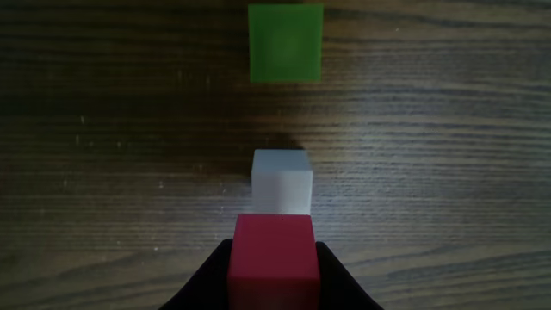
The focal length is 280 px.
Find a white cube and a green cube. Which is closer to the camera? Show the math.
White cube: pixel (281, 179), depth: about 11.8 cm
Green cube: pixel (286, 42), depth: about 9.8 cm
Compare the depths: 9.8 < 11.8
Answer: green cube
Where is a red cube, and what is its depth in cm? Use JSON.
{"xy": [273, 250], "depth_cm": 8.1}
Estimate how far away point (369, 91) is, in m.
0.13
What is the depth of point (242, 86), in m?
0.13
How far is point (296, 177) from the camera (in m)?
0.12
